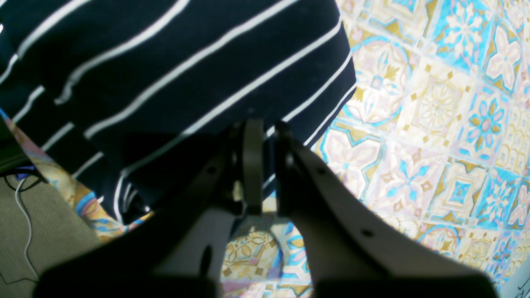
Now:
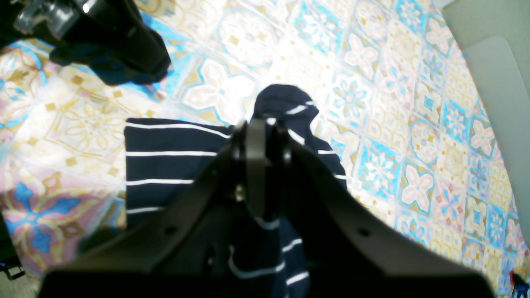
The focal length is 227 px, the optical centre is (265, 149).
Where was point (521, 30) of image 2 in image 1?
out of view
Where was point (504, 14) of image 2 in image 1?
out of view
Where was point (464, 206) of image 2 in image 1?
out of view
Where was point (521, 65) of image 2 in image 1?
out of view
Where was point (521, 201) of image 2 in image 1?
out of view
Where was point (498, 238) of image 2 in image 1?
out of view
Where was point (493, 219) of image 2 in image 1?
out of view
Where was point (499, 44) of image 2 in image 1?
out of view
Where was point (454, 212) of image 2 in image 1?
out of view
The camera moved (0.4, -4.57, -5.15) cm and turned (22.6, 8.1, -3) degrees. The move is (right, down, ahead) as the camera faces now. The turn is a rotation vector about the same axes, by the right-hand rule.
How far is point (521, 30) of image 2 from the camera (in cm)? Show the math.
Match in image 1: out of view, so can't triangulate
Depth ≈ 45.5 cm
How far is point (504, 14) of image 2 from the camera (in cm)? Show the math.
Match in image 1: out of view, so can't triangulate
Depth ≈ 45.7 cm
